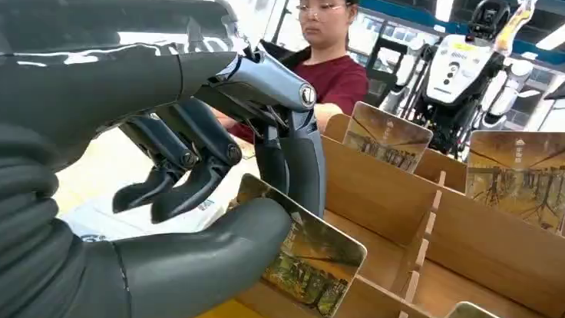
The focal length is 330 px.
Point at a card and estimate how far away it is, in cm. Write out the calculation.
Location: (381, 135)
Endpoints: (350, 122), (423, 153)
Size in the image = √((423 - 350)² + (153 - 122)²) = 79 px
Actual size ≈ 5.2 cm
Distance = focal length × actual size / size in the image = 330 × 5.2 / 79 = 21.7 cm
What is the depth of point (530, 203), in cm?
19.5
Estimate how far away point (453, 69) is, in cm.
169.4
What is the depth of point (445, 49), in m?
1.71
